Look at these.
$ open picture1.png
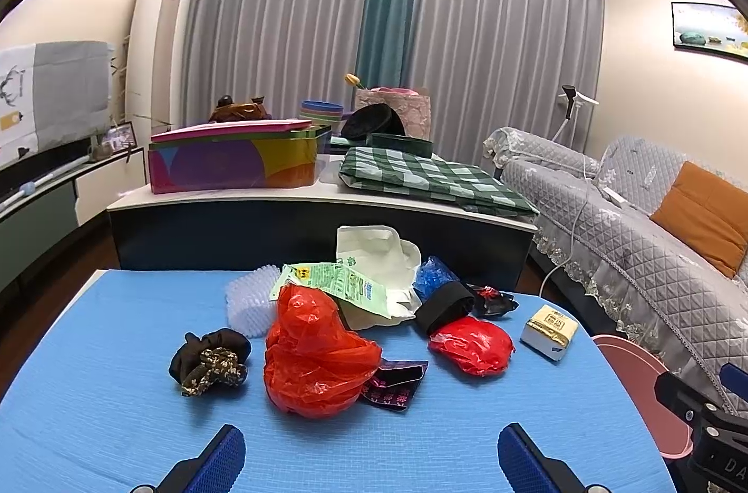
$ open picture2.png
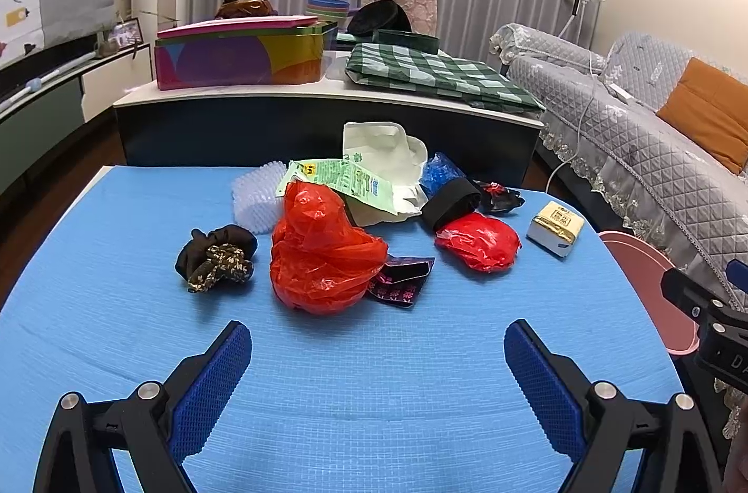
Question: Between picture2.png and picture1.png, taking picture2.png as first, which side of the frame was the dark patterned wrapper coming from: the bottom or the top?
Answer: the top

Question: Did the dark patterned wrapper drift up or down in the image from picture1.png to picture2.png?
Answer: up

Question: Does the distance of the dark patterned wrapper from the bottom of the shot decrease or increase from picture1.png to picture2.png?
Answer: increase

